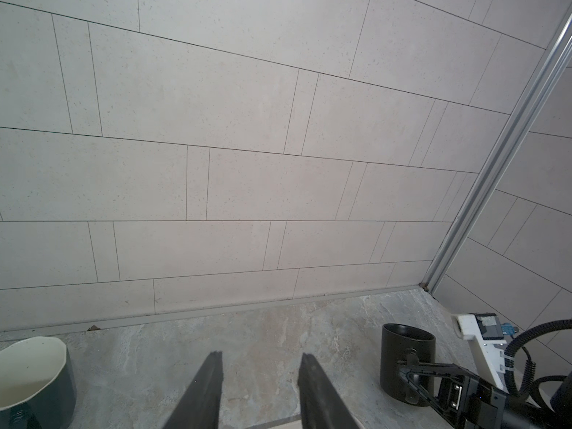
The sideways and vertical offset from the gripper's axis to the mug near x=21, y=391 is 30.1 centimeters left and 22.9 centimeters down.
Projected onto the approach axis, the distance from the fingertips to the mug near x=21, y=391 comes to 13.1 centimeters.
